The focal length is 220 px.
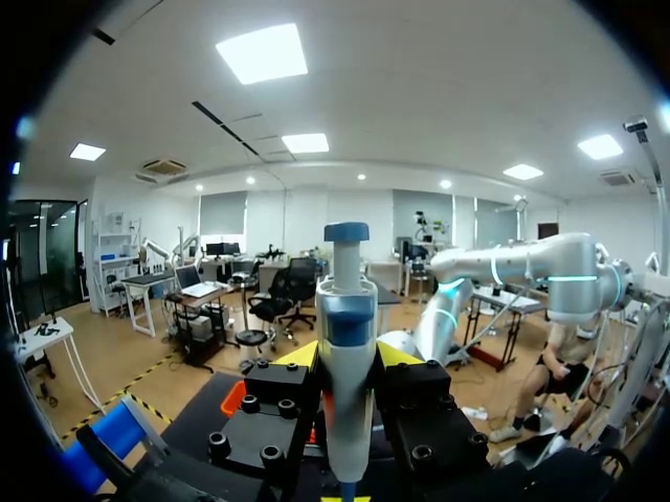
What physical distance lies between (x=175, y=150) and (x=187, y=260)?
274.2cm

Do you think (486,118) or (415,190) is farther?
(415,190)

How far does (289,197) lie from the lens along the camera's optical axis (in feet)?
16.97

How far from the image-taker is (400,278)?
16.519 feet

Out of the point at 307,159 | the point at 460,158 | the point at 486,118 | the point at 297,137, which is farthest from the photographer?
the point at 307,159

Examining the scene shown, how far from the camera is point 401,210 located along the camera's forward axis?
17.107ft

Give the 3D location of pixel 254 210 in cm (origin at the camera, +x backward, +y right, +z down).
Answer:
(-517.3, -230.0, -129.2)

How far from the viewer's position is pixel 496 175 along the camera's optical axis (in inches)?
131.37

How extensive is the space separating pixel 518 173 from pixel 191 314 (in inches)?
220.03

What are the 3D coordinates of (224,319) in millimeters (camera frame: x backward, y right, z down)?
(-2585, -1624, 769)

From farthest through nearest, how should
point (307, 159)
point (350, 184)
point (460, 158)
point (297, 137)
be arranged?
1. point (350, 184)
2. point (307, 159)
3. point (460, 158)
4. point (297, 137)

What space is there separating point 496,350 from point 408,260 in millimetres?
3054

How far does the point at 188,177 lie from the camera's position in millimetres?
3386

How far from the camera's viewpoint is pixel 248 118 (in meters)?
1.93

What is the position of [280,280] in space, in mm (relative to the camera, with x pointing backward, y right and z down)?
(-2774, -852, 243)

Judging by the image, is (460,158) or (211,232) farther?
(211,232)

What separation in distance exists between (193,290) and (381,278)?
396.9 centimetres

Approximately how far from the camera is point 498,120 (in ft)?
5.31

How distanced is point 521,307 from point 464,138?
2.14 metres

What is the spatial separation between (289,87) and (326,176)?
9.100 ft

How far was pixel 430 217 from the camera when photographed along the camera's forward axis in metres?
5.27

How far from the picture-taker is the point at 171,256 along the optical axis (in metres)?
2.08

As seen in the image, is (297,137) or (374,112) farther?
(297,137)
